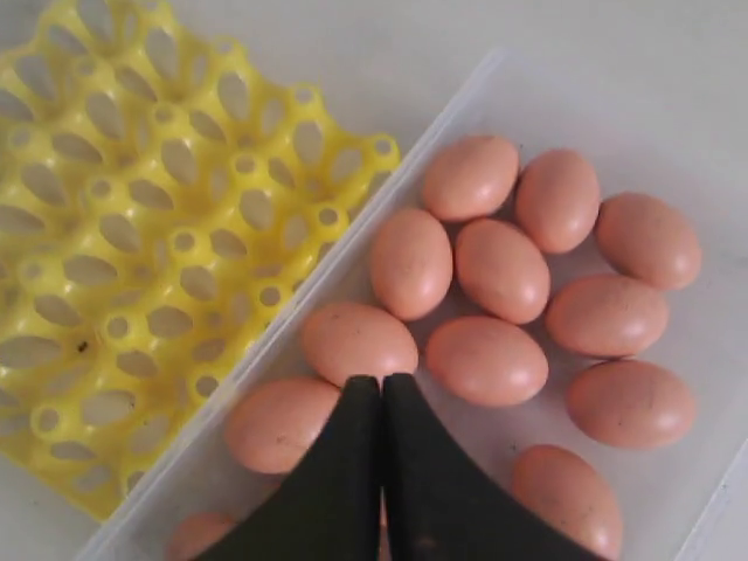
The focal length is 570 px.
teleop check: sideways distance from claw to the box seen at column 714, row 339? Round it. 19 cm to the right
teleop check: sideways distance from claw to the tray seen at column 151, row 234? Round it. 11 cm to the left
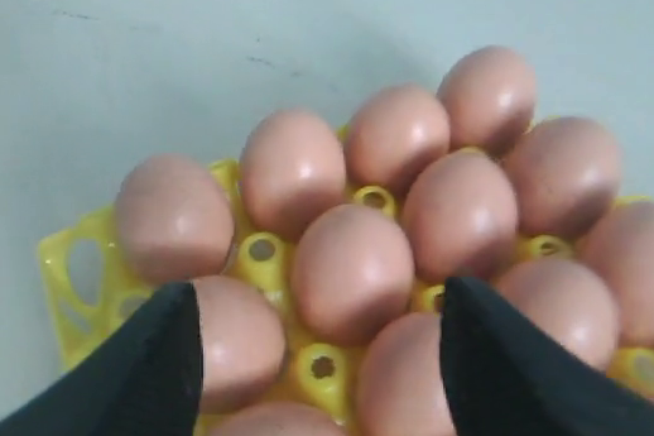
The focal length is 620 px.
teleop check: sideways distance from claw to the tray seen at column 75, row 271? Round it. 10 cm to the left
